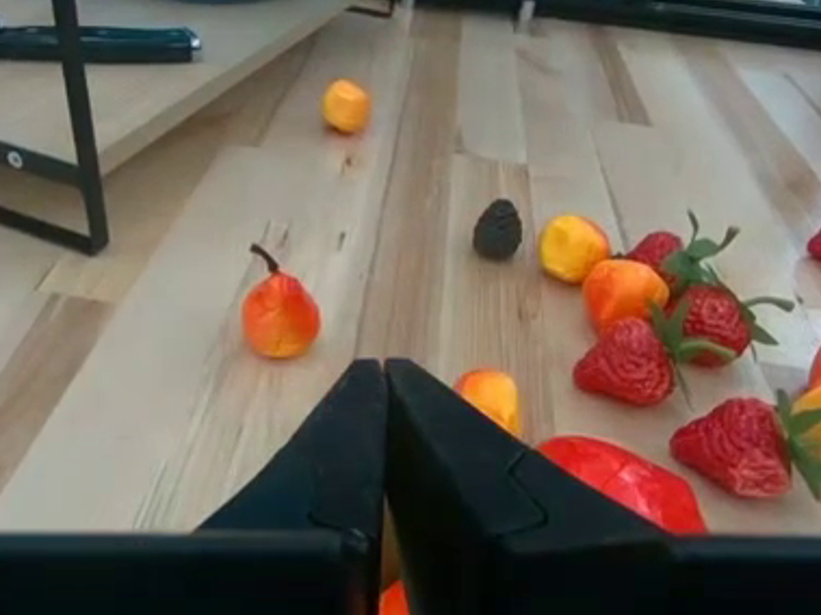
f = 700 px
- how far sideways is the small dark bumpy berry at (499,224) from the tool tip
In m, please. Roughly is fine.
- 0.07 meters right
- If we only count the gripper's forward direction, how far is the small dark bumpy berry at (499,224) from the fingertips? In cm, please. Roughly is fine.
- 22 centimeters
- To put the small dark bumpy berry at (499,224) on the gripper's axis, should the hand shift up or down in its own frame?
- down
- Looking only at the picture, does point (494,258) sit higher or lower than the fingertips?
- higher
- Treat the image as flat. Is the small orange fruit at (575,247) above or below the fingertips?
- above
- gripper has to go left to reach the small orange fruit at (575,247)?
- no
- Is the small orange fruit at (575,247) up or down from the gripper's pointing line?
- down
